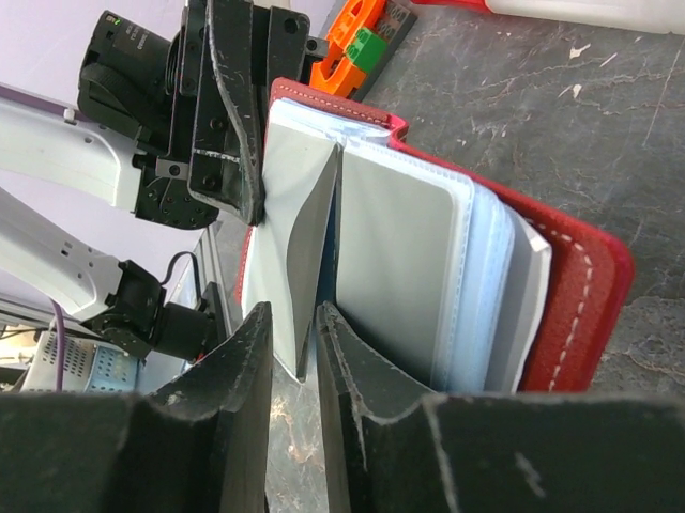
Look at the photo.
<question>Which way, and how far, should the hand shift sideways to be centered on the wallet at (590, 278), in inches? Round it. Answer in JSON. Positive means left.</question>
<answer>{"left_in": -2}</answer>
